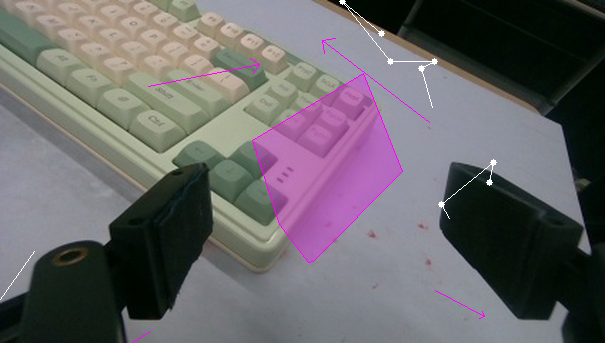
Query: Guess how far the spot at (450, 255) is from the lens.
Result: about 195 millimetres
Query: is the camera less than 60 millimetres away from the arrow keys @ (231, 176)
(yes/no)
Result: no
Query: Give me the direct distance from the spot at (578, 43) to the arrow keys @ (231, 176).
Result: about 1708 millimetres
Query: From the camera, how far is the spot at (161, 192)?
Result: about 77 millimetres
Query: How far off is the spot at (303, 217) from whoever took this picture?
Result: about 161 millimetres
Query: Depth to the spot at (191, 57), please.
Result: about 201 millimetres
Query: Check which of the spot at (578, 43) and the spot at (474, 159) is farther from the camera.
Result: the spot at (578, 43)
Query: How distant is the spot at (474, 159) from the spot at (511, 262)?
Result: about 238 millimetres
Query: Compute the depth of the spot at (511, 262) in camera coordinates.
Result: about 71 millimetres
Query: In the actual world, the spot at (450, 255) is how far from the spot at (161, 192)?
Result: about 181 millimetres
